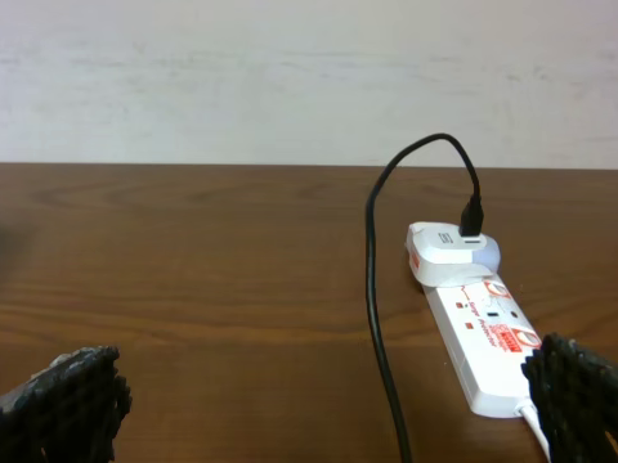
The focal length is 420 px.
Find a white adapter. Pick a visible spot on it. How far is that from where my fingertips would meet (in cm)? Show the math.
Where the fingertips would meet: pixel (312, 382), depth ≈ 9.5 cm
White adapter: pixel (489, 336), depth ≈ 29.7 cm
Ahead = object depth - fingertip depth = 29.7 - 9.5 = 20.2 cm
Right of the fingertips ≈ 12.6 cm
Down from the fingertips ≈ 4.1 cm
Distance = sqrt(ahead^2 + right^2 + down^2) = sqrt(20.2^2 + 12.6^2 + 4.1^2) = 24.2 cm
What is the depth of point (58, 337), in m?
0.323
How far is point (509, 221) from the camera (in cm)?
48.4
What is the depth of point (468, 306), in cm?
32.3
